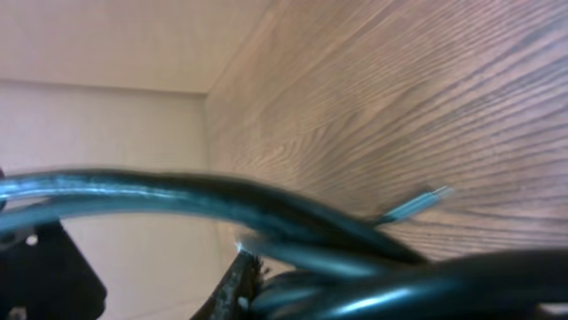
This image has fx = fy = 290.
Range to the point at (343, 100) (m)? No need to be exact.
I'd say 0.37 m.
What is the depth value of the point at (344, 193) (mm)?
376 mm.
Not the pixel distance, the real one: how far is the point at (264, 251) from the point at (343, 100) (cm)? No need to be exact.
Around 31 cm.
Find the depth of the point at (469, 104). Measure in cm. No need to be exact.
Somewhere near 24 cm.
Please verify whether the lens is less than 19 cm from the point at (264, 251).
yes
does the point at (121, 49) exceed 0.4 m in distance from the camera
yes
